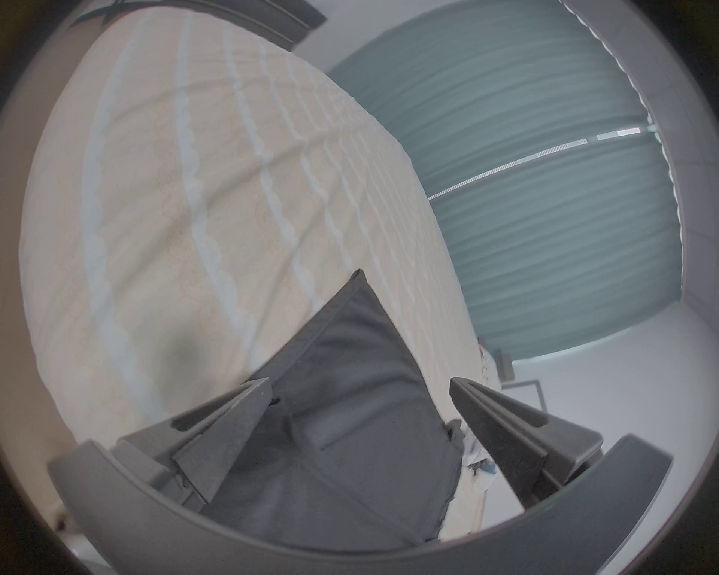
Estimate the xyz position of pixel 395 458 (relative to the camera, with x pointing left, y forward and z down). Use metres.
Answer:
(-0.051, 0.208, 0.232)

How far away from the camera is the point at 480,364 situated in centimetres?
115.7

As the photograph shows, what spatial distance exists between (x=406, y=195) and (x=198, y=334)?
0.69 m

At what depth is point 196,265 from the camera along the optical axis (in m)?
0.11

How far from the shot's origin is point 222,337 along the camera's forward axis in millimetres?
110

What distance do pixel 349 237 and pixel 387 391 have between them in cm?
21.0

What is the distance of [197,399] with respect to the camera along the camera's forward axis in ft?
0.28

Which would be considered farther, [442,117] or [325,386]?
[442,117]

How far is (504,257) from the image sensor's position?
1.32 metres

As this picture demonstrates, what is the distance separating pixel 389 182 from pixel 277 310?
0.50m

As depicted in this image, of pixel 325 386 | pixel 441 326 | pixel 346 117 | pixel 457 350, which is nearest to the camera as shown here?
pixel 325 386

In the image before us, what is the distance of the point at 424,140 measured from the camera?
1247 mm

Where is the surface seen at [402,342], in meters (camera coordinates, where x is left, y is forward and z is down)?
(-0.070, 0.293, 0.086)

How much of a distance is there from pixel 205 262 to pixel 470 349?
1134 mm

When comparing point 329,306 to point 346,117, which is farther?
point 346,117

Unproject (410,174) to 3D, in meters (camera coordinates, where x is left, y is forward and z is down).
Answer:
(-0.270, 0.881, -0.575)

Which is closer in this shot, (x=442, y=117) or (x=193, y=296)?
(x=193, y=296)

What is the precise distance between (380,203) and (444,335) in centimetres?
41.8

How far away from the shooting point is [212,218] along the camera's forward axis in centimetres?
11.9

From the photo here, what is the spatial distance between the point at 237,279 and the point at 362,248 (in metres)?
0.19

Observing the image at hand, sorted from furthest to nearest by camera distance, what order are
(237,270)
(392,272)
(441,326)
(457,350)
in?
(457,350)
(441,326)
(392,272)
(237,270)

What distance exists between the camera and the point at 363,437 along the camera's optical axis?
17.7 cm

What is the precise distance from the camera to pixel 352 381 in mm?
187
